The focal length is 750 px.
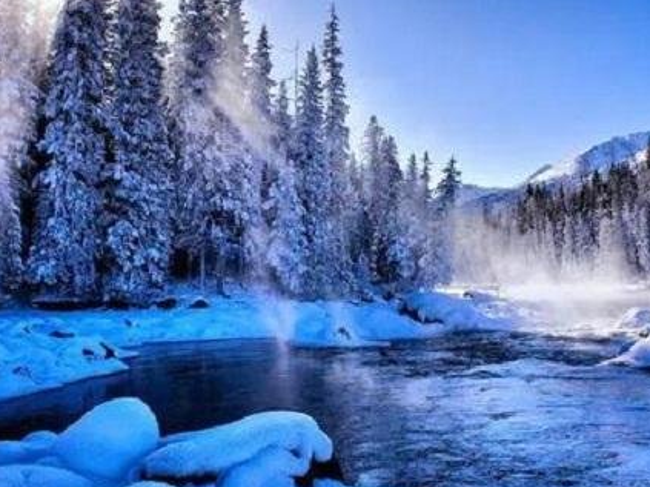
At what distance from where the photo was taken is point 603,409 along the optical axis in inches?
642

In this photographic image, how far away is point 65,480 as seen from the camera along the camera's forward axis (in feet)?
25.4

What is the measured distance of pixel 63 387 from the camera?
20461mm

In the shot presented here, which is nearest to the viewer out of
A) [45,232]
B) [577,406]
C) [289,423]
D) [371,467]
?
[289,423]

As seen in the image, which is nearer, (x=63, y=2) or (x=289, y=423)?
(x=289, y=423)

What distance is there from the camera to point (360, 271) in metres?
64.0

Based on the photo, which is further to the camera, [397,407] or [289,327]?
[289,327]

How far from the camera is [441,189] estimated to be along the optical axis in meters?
74.5

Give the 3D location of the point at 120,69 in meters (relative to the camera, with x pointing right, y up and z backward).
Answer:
(-10.13, 8.61, -37.18)

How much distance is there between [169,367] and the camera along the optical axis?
2403cm

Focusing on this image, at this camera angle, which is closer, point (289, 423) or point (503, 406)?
point (289, 423)

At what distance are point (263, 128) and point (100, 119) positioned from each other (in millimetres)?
13248

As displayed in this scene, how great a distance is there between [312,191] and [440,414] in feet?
114

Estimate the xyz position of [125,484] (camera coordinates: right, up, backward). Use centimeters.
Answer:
(-217, -262, -814)

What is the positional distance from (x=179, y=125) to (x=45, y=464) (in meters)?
36.3

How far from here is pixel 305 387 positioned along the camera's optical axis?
794 inches

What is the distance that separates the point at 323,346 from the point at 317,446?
24.5 meters

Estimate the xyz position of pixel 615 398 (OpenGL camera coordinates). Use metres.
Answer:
(6.85, -3.66, -17.54)

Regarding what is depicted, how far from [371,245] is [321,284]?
68.9 ft

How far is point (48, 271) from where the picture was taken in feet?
109

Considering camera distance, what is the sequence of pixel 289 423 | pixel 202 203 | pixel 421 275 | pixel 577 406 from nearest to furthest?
pixel 289 423 < pixel 577 406 < pixel 202 203 < pixel 421 275

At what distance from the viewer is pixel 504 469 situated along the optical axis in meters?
11.7

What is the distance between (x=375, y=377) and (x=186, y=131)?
23.6 metres
